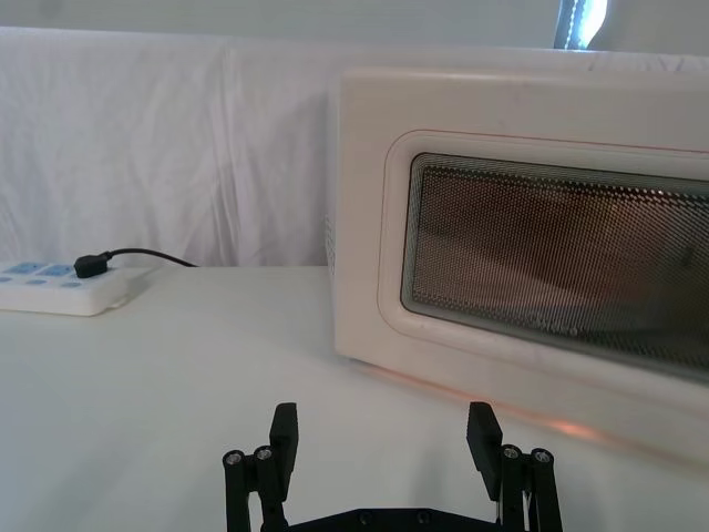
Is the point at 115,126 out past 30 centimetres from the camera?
yes
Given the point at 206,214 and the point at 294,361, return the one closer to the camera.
the point at 294,361
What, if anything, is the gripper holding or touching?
Nothing
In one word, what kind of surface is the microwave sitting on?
Table
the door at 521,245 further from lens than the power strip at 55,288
no
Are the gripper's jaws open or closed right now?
Open
